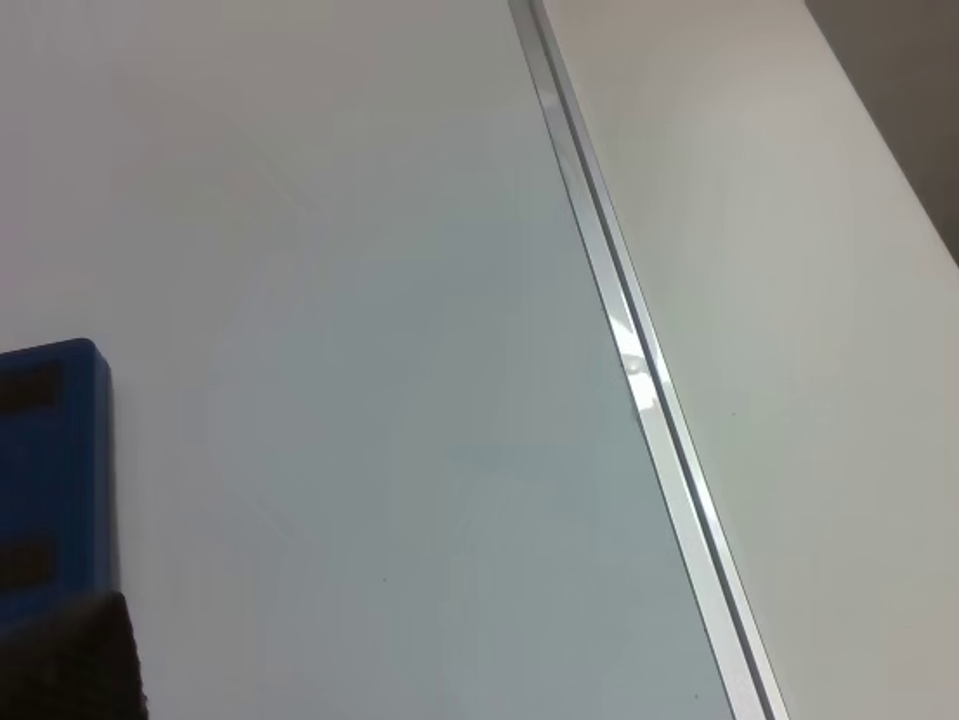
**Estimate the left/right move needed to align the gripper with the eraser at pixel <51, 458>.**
Roughly 17.6 centimetres left for the eraser at pixel <51, 458>.

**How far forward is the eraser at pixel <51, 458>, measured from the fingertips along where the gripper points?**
About 25.1 centimetres.

